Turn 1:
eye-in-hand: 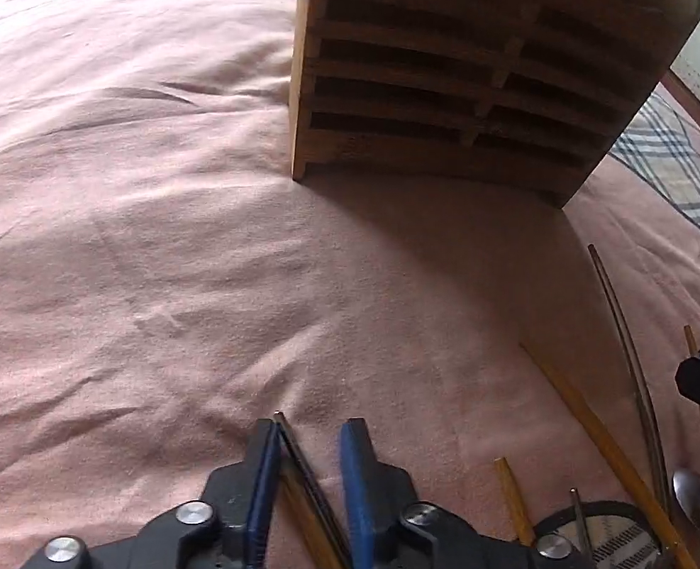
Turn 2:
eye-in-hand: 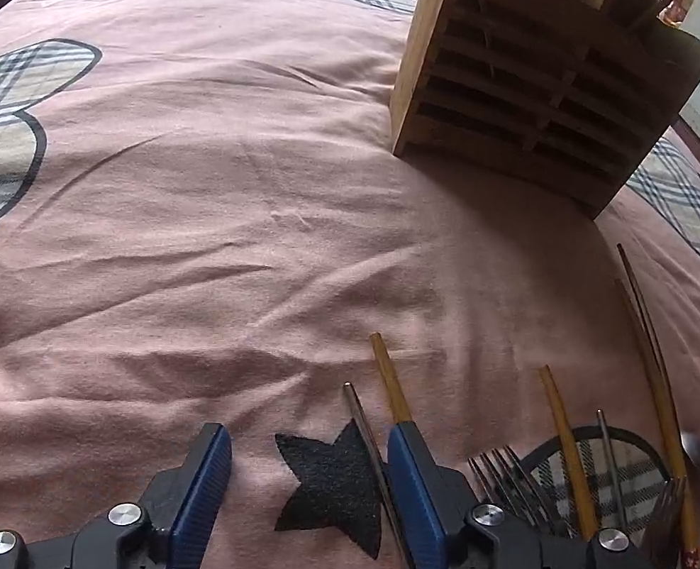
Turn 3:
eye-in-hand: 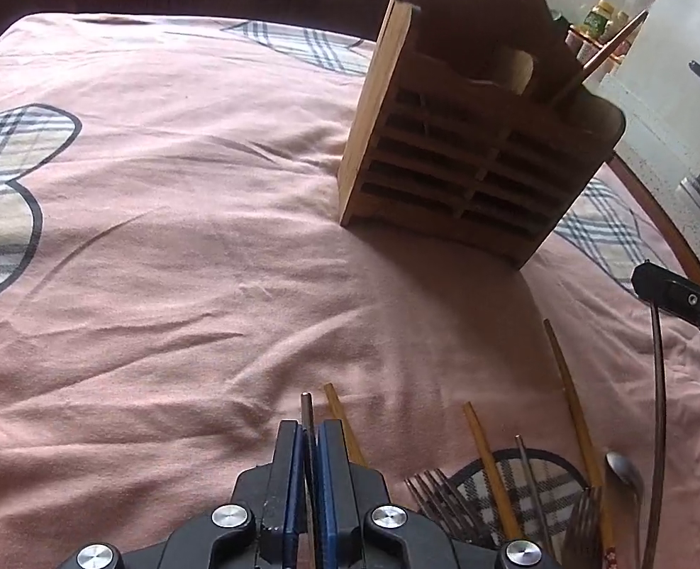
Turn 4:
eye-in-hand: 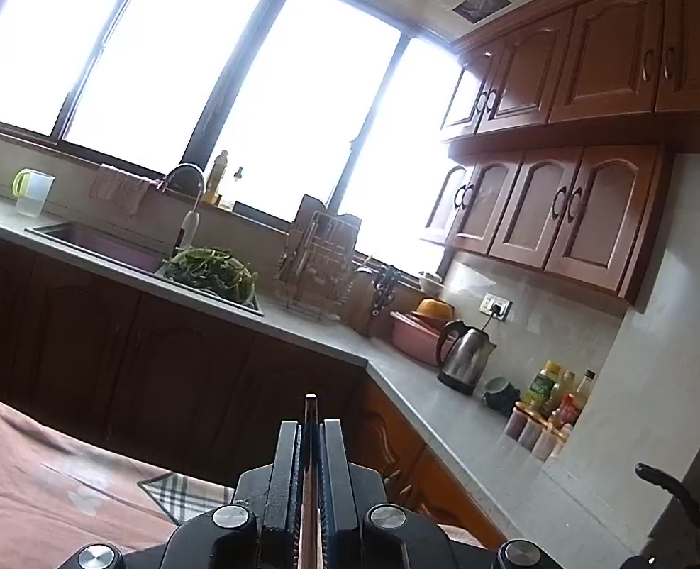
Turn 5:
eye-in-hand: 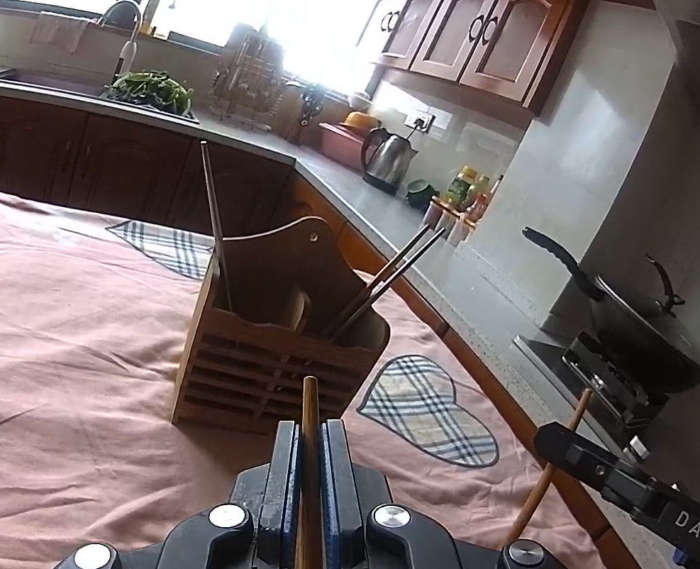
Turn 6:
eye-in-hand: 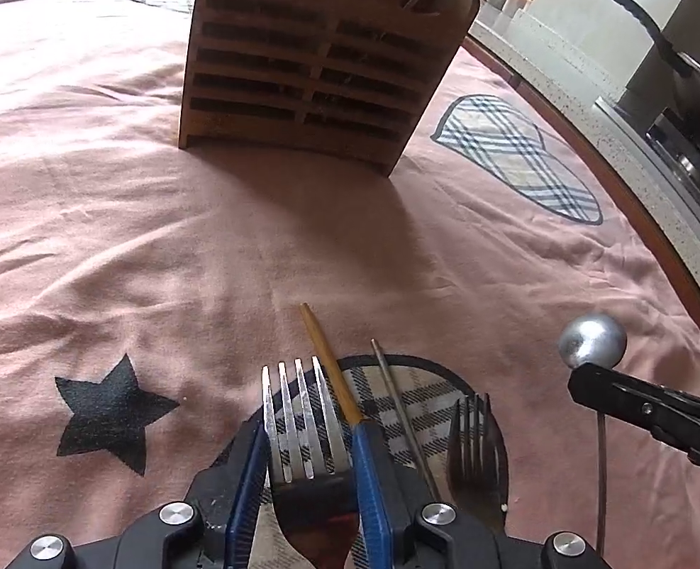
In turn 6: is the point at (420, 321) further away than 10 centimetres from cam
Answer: Yes
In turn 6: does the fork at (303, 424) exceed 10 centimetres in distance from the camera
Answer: Yes
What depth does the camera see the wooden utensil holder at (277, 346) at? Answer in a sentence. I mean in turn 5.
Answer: The wooden utensil holder at (277, 346) appears at a camera distance of 32.1 centimetres.
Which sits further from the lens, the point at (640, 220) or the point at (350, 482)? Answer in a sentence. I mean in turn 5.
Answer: For the point at (350, 482) versus the point at (640, 220), the deeper object is the point at (640, 220).
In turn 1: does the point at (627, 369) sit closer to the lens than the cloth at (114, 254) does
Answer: No
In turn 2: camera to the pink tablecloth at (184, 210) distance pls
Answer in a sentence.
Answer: From the lens, the pink tablecloth at (184, 210) is about 16.4 centimetres away.
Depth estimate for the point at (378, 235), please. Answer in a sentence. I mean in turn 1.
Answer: The range from the camera to the point at (378, 235) is 16.6 centimetres.
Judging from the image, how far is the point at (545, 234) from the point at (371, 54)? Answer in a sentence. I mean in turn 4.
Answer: The distance separating the point at (545, 234) and the point at (371, 54) is roughly 132.0 centimetres.
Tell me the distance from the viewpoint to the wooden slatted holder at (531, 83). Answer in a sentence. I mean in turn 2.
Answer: The camera is separated from the wooden slatted holder at (531, 83) by 18.5 centimetres.
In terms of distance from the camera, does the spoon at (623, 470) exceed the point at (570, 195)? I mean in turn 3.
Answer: No
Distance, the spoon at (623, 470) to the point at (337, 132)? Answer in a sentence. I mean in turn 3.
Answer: Between the spoon at (623, 470) and the point at (337, 132), the distance is 31.7 centimetres.
